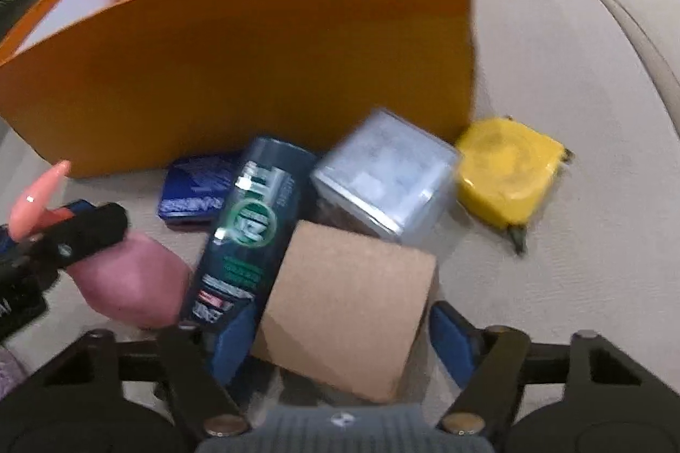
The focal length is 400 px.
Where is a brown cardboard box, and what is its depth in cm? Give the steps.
Location: (347, 302)
Edges: (321, 381), (369, 237)
Size in pixels = sqrt((369 - 321)**2 + (381 - 237)**2) = 152 px
Actual size ~ 4.9 cm
Distance = focal length * actual size / size in pixels = 400 * 4.9 / 152 = 12.9 cm
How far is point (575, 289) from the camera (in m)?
0.178
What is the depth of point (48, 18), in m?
0.200
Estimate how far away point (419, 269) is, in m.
0.122
